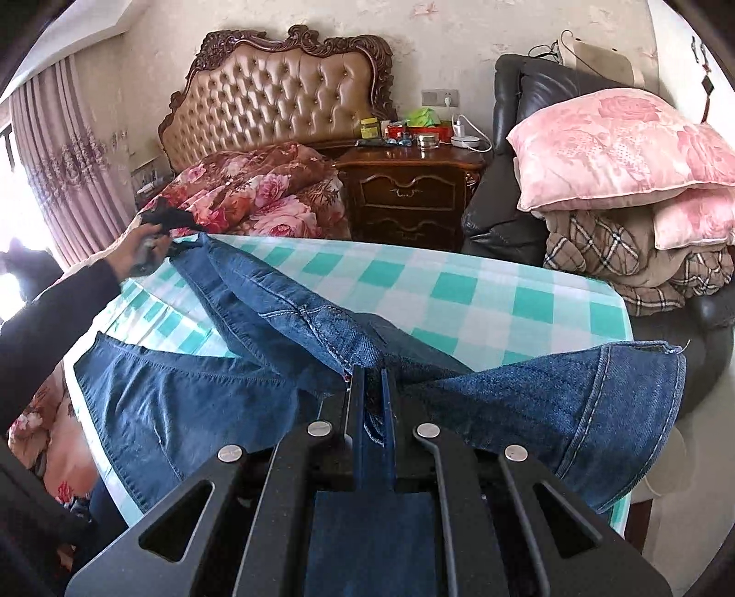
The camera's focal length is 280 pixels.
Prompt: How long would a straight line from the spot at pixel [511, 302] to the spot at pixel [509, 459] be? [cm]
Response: 31.6

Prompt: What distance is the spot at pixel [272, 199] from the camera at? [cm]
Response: 104.8

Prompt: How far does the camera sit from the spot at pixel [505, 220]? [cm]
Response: 52.3

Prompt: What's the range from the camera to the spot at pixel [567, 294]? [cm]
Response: 32.7

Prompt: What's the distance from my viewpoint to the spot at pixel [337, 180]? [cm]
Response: 117.1

